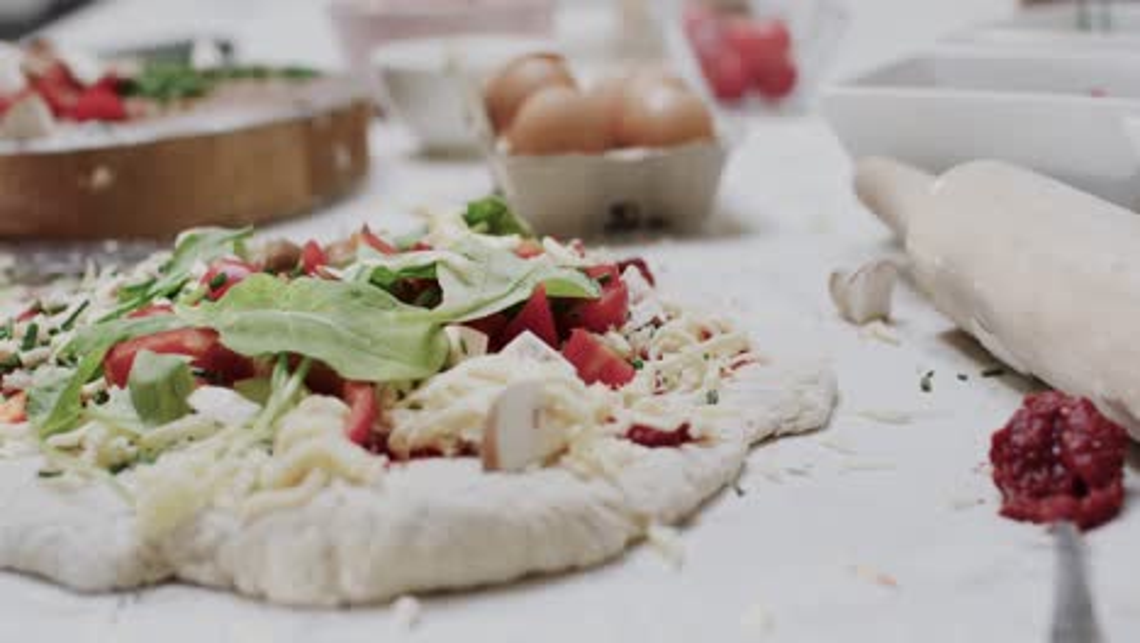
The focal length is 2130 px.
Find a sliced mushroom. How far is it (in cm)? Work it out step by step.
Location: (520, 429)
Opposite edges: (507, 468), (534, 381)
Span in the image = √((534 - 507)² + (468 - 381)²) = 91 px
Actual span ≈ 2.8 cm
Distance from the camera = focal length × actual span / span in the image = 2130 × 2.8 / 91 = 65.5 cm
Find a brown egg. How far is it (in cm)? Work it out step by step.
Location: (561, 122)
Opposite edges: (507, 130), (607, 120)
Span in the image = √((607 - 507)² + (130 - 120)²) = 100 px
Actual span ≈ 4.4 cm
Distance from the camera = focal length × actual span / span in the image = 2130 × 4.4 / 100 = 93.7 cm
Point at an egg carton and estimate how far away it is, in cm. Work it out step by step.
Location: (607, 181)
Opposite edges: (490, 171), (717, 188)
Span in the image = √((717 - 490)² + (188 - 171)²) = 228 px
Actual span ≈ 10.2 cm
Distance from the camera = focal length × actual span / span in the image = 2130 × 10.2 / 228 = 95.3 cm
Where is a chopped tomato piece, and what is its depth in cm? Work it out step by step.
Location: (179, 347)
Opposite edges: (108, 354), (252, 361)
Span in the image = √((252 - 108)² + (361 - 354)²) = 144 px
Actual span ≈ 4.8 cm
Distance from the camera = focal length × actual span / span in the image = 2130 × 4.8 / 144 = 71.0 cm
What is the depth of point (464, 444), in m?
0.68
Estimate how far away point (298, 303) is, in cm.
71.3
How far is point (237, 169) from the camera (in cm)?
97.0
